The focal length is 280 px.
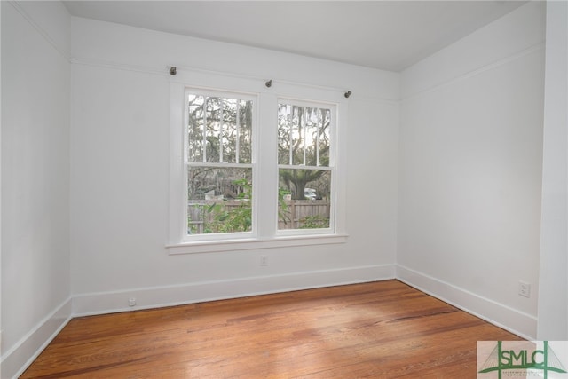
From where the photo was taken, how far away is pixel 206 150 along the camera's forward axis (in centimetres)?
308

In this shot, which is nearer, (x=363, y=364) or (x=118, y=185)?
(x=363, y=364)

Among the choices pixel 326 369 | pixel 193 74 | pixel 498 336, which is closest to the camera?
pixel 326 369

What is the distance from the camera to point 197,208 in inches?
121

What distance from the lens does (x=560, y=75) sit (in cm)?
171

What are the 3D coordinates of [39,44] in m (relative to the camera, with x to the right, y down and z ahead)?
(-1.78, -1.06, 2.06)

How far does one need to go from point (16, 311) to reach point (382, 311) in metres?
2.92

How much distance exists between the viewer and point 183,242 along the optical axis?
2.96 m

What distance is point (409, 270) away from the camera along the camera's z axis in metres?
3.60

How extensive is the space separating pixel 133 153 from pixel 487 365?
3399 millimetres

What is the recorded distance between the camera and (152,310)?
278 cm

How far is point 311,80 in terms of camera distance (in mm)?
3389

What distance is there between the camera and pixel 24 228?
1910mm

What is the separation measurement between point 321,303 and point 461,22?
10.1 ft

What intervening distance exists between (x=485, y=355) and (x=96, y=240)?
11.2 ft

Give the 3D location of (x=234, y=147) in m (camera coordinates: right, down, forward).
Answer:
(-0.56, -0.47, 3.18)

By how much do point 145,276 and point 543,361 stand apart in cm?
323

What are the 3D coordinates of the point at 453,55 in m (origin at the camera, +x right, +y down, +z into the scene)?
(1.82, -1.44, 3.02)

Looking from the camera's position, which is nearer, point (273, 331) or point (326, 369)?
point (326, 369)

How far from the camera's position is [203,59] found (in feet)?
9.74

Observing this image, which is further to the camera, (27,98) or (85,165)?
(85,165)

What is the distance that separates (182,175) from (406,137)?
2825 millimetres

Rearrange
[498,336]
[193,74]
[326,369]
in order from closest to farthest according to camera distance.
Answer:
[326,369], [498,336], [193,74]
